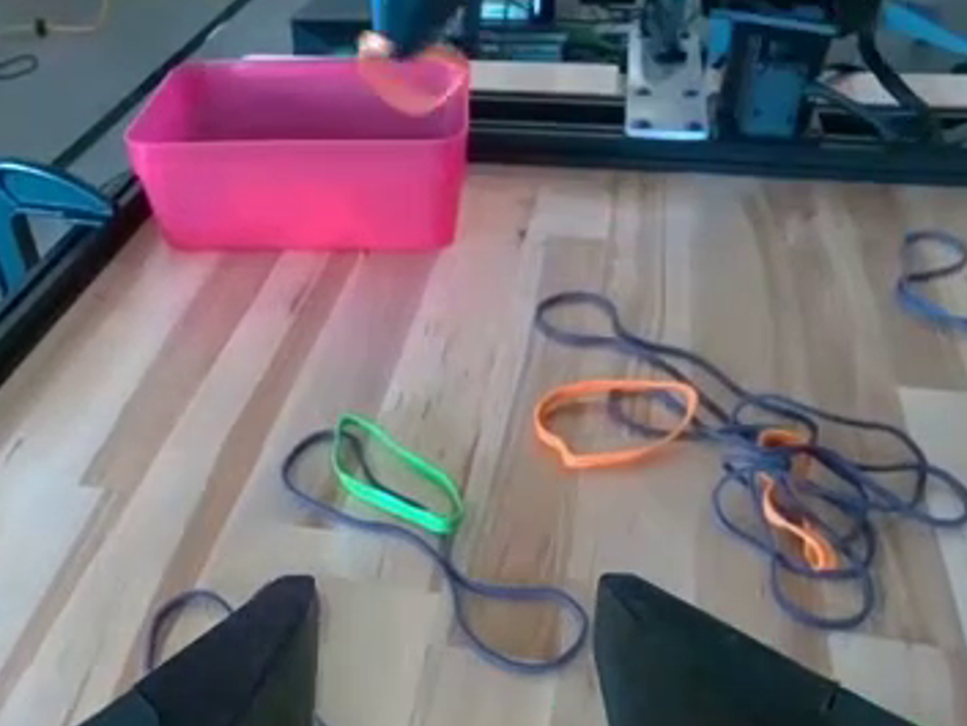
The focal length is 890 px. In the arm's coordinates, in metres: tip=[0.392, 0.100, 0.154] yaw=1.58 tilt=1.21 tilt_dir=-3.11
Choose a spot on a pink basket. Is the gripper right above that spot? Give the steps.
Pink basket: pixel (280, 160)
Spot straight below the gripper: below the picture
Offset right in the picture ≈ -0.071 m
Offset up in the picture ≈ 0.382 m
Picture right, in the arm's axes = (cos(yaw), sin(yaw)) = (cos(1.58), sin(1.58)) = (-0.009, 1.000)
Picture up, in the arm's axes = (-sin(yaw), cos(yaw)) = (-1.000, -0.009)
Move = offset right · picture right + offset up · picture up = -0.071 · (-0.009, 1.000) + 0.382 · (-1.000, -0.009) = (-0.381, -0.074) m
New position = tip + move = (0.392, 0.100) + (-0.381, -0.074) = (0.011, 0.026) m
Length of the move = √((-0.381)² + (-0.074)²) = 0.388 m
Lined up (within 0.02 m)? 0.388 ≥ 0.02, so no
